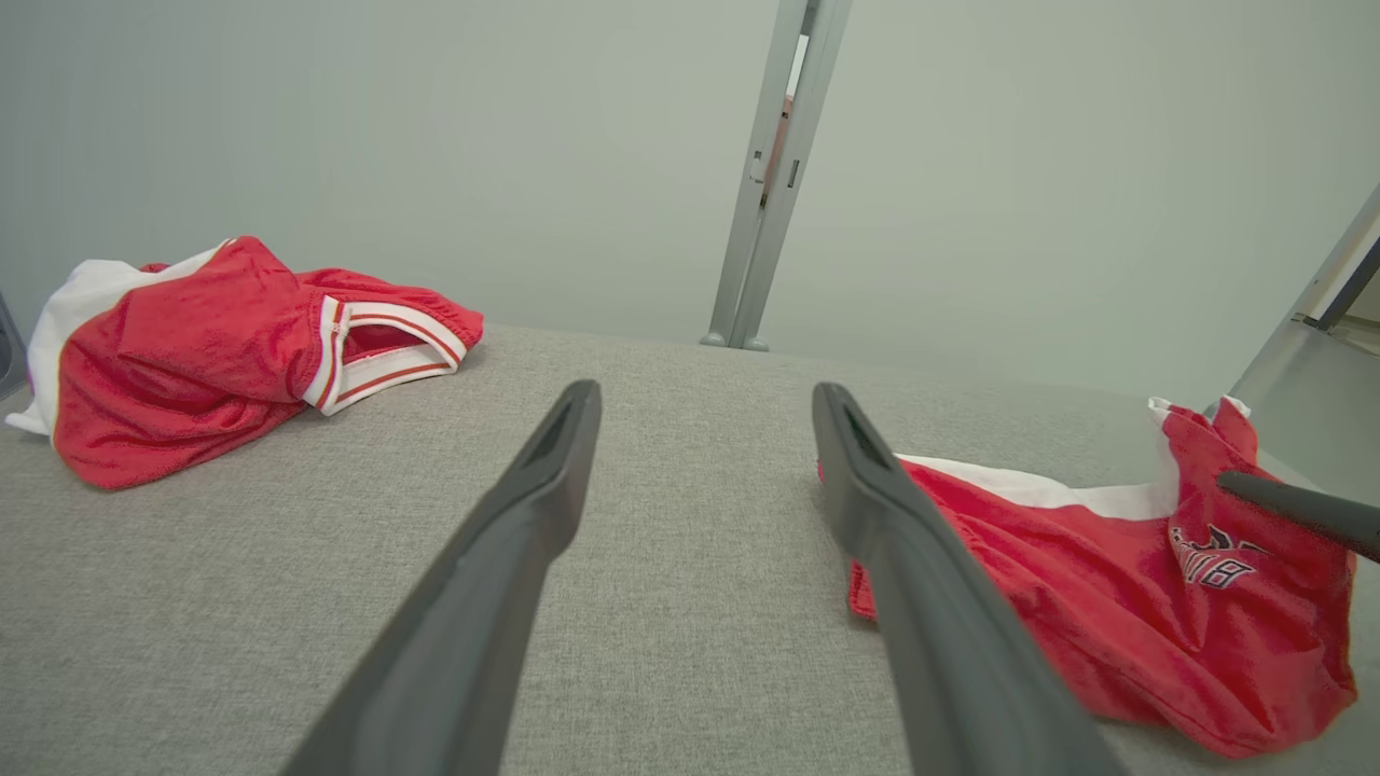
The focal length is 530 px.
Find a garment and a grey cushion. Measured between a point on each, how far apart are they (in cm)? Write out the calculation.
Garment: at (184, 351), depth ≈ 23.9 cm
Grey cushion: at (203, 589), depth ≈ 20.0 cm
Offset across the image ≈ 10.6 cm
Depth offset = 23.9 - 20.0 = 3.9 cm
Straight-line distance = sqrt(offset across the image^2 + depth offset^2) = sqrt(10.6^2 + 3.9^2) = 11.3 cm
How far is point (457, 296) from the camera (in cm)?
71.7
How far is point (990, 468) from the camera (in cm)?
36.4
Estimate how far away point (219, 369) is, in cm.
24.9
